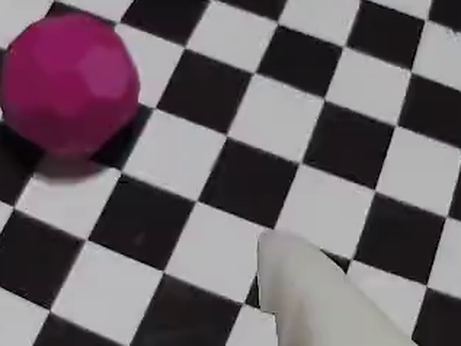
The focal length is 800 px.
[request] The pink ball less wide than 7.7 cm?
[reply] Yes
